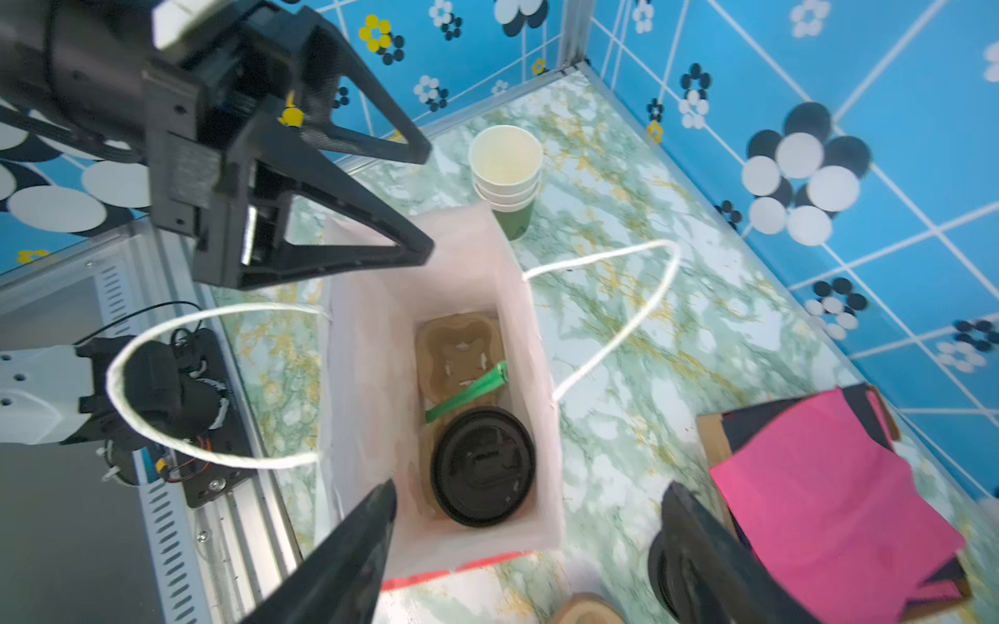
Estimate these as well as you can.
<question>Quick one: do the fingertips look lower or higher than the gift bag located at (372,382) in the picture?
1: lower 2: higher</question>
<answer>1</answer>
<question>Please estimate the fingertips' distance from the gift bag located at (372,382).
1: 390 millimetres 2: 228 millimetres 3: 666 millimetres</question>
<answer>2</answer>
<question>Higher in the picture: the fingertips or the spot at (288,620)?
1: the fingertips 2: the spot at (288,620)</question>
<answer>1</answer>
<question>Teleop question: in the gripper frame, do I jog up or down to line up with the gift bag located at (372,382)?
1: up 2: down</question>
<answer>2</answer>
